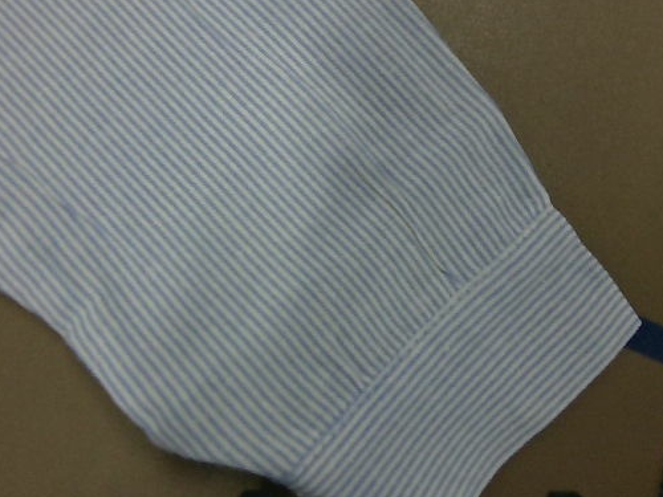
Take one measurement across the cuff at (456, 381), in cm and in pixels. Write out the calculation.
Actual size ≈ 4.1 cm
Opposite edges: (414, 340), (521, 444)
Apparent size = √((521 - 414)² + (444 - 340)²) = 149 px
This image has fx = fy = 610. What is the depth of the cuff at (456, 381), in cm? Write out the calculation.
Depth = focal length × actual size / apparent size = 610 × 4.1 / 149 = 16.8 cm
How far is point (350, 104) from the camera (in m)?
0.178
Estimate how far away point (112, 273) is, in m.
0.162
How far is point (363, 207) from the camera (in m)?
0.172
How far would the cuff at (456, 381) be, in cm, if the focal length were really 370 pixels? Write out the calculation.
Depth = focal length × actual size / apparent size = 370 × 4.1 / 149 = 10.2 cm
